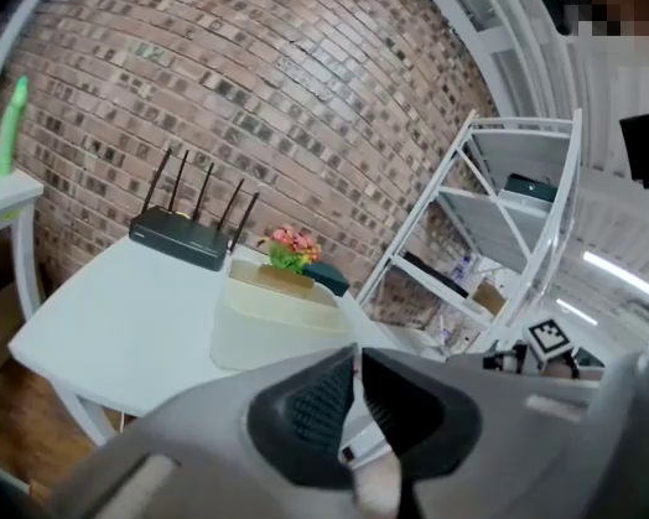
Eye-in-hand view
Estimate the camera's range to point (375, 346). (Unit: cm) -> Around 53.1 cm.
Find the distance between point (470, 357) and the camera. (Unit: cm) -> Around 20.8 cm.
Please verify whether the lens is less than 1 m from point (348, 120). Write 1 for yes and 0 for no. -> 1
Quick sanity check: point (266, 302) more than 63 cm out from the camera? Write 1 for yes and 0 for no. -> 0
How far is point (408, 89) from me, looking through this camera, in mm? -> Around 599 mm.
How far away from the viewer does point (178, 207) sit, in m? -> Around 0.556 m.
